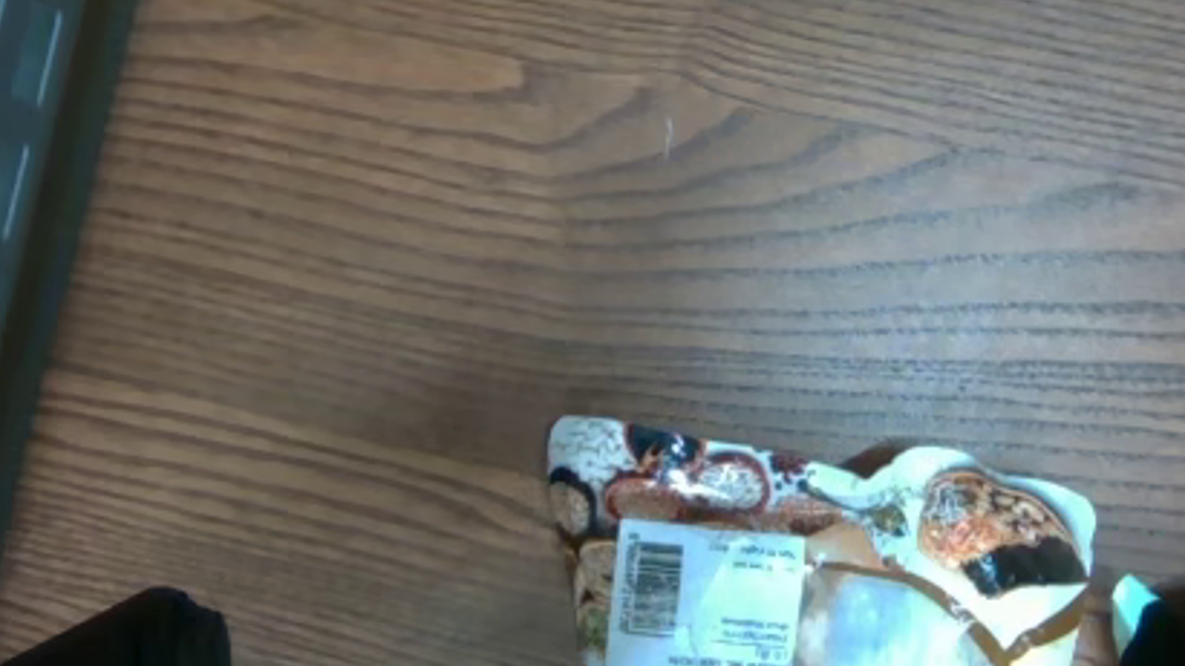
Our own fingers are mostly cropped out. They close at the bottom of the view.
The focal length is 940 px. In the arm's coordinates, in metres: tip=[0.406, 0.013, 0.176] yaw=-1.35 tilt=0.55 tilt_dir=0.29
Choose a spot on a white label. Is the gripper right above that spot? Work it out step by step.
White label: at (704, 583)
Spot straight below the gripper: (681, 493)
Error right in the picture ≈ 0.006 m
Error up in the picture ≈ -0.022 m
Picture right, in the arm's axes = (cos(yaw), sin(yaw)) = (cos(-1.35), sin(-1.35)) = (0.219, -0.976)
Picture up, in the arm's axes = (-sin(yaw), cos(yaw)) = (0.976, 0.219)
Move = error right × picture right + error up × picture up = 0.006 × (0.219, -0.976) + (-0.022) × (0.976, 0.219) = (-0.020, -0.011) m
Goal = tip + move = (0.406, 0.013) + (-0.020, -0.011) = (0.386, 0.002) m
Length of the move = √((-0.020)² + (-0.011)²) = 0.023 m
Lined up (within 0.02 m)? 0.023 ≥ 0.02, so no
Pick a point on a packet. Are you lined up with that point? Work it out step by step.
Packet: at (826, 612)
Spot straight below the gripper: (681, 493)
Error right in the picture ≈ 0.039 m
Error up in the picture ≈ -0.031 m
Picture right, in the arm's axes = (cos(yaw), sin(yaw)) = (cos(-1.35), sin(-1.35)) = (0.219, -0.976)
Picture up, in the arm's axes = (-sin(yaw), cos(yaw)) = (0.976, 0.219)
Move = error right × picture right + error up × picture up = 0.039 × (0.219, -0.976) + (-0.031) × (0.976, 0.219) = (-0.022, -0.045) m
Goal = tip + move = (0.406, 0.013) + (-0.022, -0.045) = (0.384, -0.032) m
Length of the move = √((-0.022)² + (-0.045)²) = 0.050 m
Lined up (within 0.02 m)? 0.050 ≥ 0.02, so no
